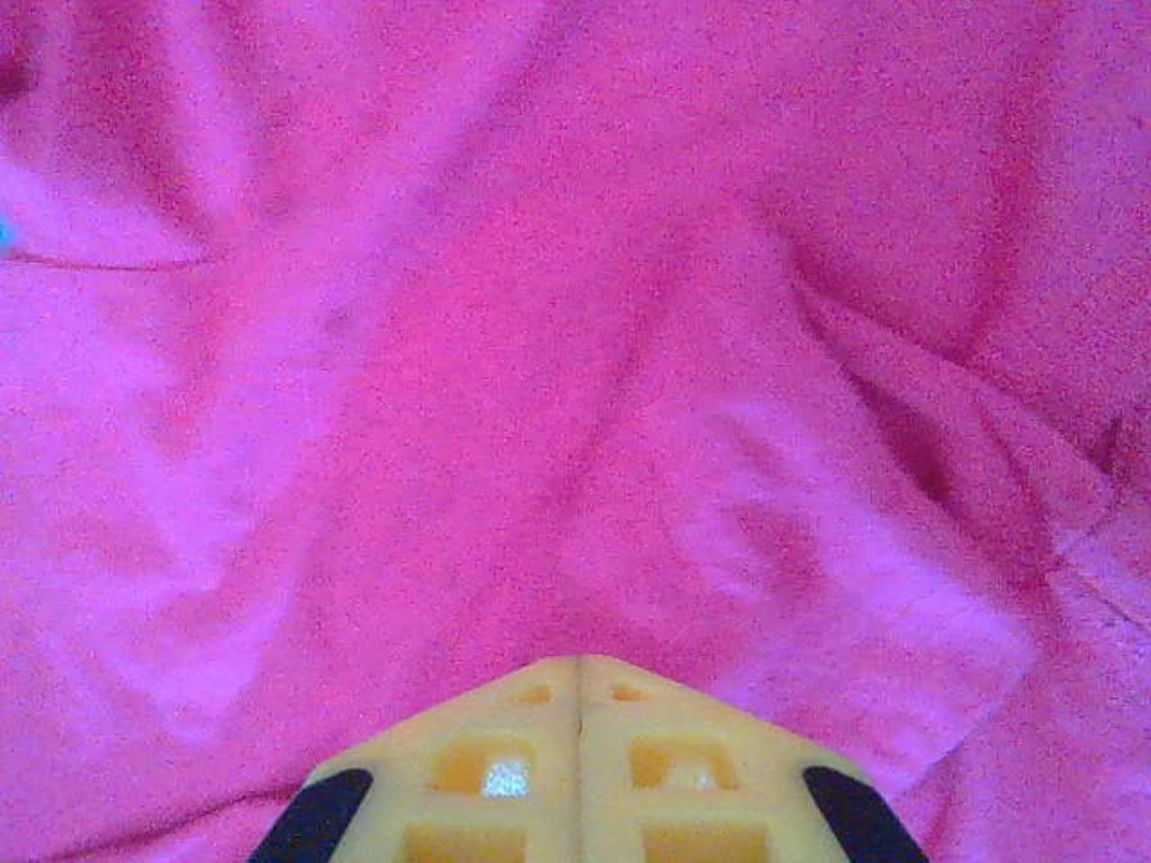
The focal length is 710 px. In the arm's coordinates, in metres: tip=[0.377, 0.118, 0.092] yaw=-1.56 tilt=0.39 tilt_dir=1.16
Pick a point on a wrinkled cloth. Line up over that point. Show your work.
Wrinkled cloth: pixel (540, 360)
Spot straight below the gripper: (688, 509)
Gap right in the picture ≈ -0.037 m
Gap up in the picture ≈ 0.028 m
Picture right, in the arm's axes = (cos(yaw), sin(yaw)) = (cos(-1.56), sin(-1.56)) = (0.011, -1.000)
Picture up, in the arm's axes = (-sin(yaw), cos(yaw)) = (1.000, 0.011)
Move = gap right × picture right + gap up × picture up = -0.037 × (0.011, -1.000) + 0.028 × (1.000, 0.011) = (0.028, 0.037) m
Goal = tip + move = (0.377, 0.118) + (0.028, 0.037) = (0.405, 0.155) m
Distance to move = √(0.028² + 0.037²) = 0.046 m
Lined up before the move (within 0.02 m)? 0.046 ≥ 0.02, so no
